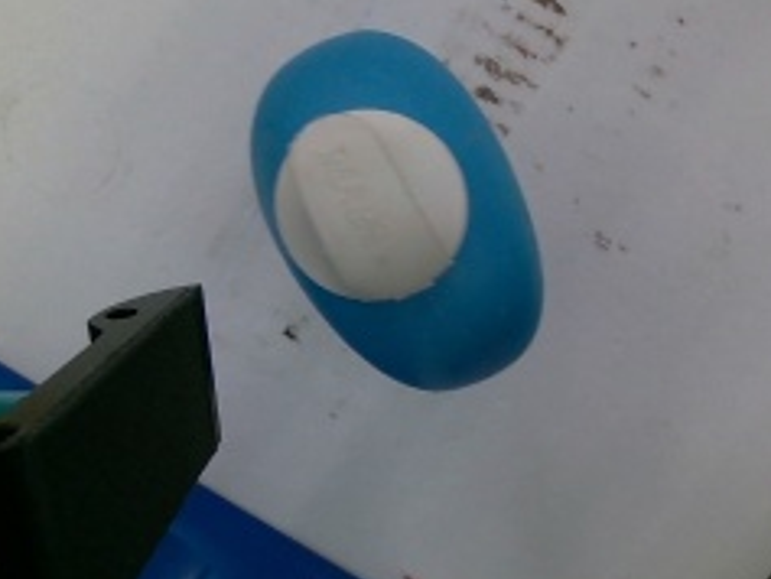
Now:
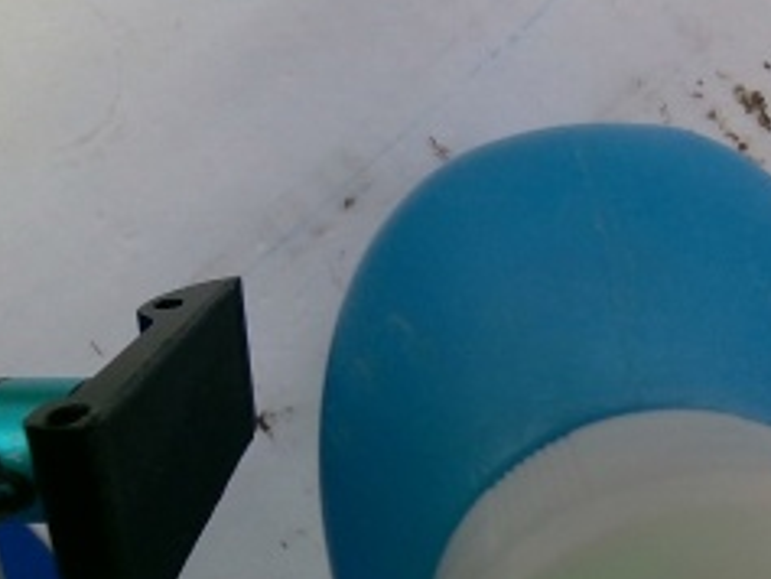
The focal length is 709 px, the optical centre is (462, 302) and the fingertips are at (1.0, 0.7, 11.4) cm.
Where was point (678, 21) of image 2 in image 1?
out of view
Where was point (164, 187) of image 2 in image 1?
[170, 193]
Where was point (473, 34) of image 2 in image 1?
[340, 19]
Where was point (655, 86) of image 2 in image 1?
[474, 11]
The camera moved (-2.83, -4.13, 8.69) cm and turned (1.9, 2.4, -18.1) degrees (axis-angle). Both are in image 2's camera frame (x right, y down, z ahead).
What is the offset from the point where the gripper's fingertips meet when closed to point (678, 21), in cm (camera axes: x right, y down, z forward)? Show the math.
In image 1: out of view, so can't triangulate
Estimated depth ≈ 20.6 cm
Right of the camera = (x − centre x) × depth ÷ focal length = (678 − 462) × 20.6 ÷ 709 = 6.3 cm
Down from the camera = (y − centre y) × depth ÷ focal length = (21 − 302) × 20.6 ÷ 709 = -8.2 cm
Offset = (right, down, depth) − fingertips = (6.3, -8.2, 20.6) − (1.0, 0.7, 11.4) = (5.3, -8.9, 9.2) cm
Between the fingers? no
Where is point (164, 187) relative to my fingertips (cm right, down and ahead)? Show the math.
In image 1: (170, 193)
Lens distortion: small
Corrected for the turn = (170, 193) rotated by (-1.9, -2.4, 18.1) degrees = (183, 124)
Parallax in y = 124 − 187 = -63 px
Pixels from centre = 124 − 302 = -178 px
Depth = (focal length × move down − pixels from centre × move ahead) ÷ parallax = (709 × (-4.13) − (-178) × 8.69) ÷ (-63) = (-2928.17 − (-1546.82)) ÷ (-63) = -1381.35 ÷ (-63) = 21.9 cm
Right of the camera = (x − centre x) × depth ÷ focal length = (164 − 462) × 21.9 ÷ 709 = -9.2 cm
Down from the camera = (y − centre y) × depth ÷ focal length = (187 − 302) × 21.9 ÷ 709 = -3.6 cm
Offset = (right, down, depth) − fingertips = (-9.2, -3.6, 21.9) − (1.0, 0.7, 11.4) = (-10.2, -4.3, 10.5) cm
Between the fingers? no
